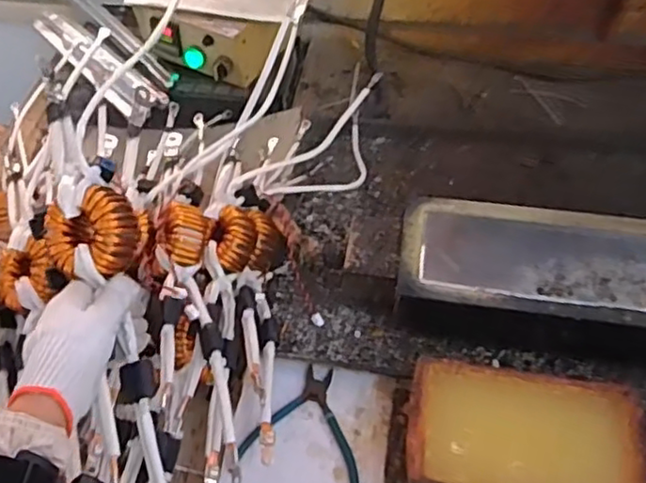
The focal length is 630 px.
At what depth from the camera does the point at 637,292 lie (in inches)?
26.18

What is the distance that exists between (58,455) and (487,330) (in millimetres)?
480

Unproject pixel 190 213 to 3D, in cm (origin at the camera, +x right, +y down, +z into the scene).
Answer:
(-14.3, -2.8, 67.0)

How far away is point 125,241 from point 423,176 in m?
0.49

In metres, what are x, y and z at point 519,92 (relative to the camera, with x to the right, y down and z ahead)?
(0.293, -0.222, 1.040)

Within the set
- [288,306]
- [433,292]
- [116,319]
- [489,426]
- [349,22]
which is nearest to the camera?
[116,319]

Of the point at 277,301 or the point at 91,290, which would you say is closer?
the point at 91,290

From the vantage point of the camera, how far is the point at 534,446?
1.895ft

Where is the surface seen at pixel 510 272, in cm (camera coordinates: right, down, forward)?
(18.6, 3.4, 67.1)

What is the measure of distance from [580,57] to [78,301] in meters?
0.90

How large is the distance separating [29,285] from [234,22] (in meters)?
0.48

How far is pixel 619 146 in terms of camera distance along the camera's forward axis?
0.94m

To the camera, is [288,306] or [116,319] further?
[288,306]

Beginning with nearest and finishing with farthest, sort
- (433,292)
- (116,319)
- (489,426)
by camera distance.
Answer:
(116,319) → (489,426) → (433,292)

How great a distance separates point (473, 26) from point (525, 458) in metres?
0.74

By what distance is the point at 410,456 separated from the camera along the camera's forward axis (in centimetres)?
56.0

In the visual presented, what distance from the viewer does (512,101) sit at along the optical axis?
1.02 meters

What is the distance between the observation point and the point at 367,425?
64.4 centimetres

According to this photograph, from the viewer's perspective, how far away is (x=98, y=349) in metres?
0.44

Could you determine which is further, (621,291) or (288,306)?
(288,306)

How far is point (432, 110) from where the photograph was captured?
990 millimetres

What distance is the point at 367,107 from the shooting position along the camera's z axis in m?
0.99

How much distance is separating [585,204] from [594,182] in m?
0.04
